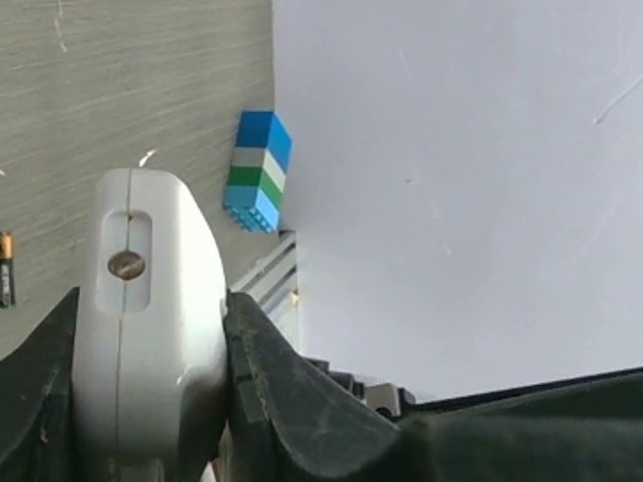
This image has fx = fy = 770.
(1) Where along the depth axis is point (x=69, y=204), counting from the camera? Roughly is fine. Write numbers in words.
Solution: Eighteen inches.
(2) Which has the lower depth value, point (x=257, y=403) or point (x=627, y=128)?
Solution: Point (x=257, y=403).
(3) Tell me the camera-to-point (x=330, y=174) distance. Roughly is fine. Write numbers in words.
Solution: Thirty-four inches.
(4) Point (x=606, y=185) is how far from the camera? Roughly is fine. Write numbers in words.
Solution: Thirty-one inches.
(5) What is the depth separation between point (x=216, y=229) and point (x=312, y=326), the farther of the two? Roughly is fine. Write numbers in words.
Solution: Nine inches.
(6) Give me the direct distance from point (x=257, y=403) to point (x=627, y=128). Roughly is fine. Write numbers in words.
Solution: Thirty inches.
